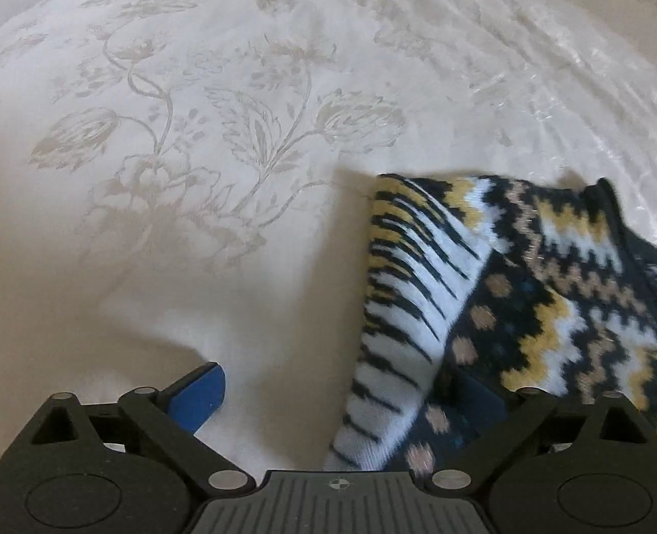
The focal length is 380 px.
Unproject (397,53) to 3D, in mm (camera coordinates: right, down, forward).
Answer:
(50, -158, 243)

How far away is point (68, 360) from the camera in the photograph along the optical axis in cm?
12.2

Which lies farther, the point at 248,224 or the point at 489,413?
the point at 248,224

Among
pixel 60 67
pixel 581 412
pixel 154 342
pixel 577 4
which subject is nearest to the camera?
pixel 581 412

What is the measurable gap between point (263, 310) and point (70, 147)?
0.15m

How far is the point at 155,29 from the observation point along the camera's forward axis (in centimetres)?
23.2

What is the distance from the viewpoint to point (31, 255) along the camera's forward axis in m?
0.14

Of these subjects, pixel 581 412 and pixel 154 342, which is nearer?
pixel 581 412

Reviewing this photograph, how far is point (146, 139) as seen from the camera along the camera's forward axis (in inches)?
6.92

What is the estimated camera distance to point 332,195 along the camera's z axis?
0.571ft

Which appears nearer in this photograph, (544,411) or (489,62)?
(544,411)

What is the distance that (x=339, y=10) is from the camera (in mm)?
270

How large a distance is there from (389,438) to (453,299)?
0.06 metres

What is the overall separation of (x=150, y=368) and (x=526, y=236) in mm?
181

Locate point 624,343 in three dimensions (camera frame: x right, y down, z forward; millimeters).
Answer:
(156, 39, 150)

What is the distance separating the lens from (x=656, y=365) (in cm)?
14.5

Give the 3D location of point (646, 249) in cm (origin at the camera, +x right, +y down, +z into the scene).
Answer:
(21.1, -1.4, 18.5)

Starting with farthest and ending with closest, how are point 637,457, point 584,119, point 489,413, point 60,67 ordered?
1. point 584,119
2. point 60,67
3. point 489,413
4. point 637,457

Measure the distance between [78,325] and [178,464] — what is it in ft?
0.33

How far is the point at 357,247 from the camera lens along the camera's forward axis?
16.4 centimetres

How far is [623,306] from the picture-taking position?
0.16m

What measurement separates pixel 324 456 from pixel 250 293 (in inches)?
2.71

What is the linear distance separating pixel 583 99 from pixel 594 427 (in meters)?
0.34
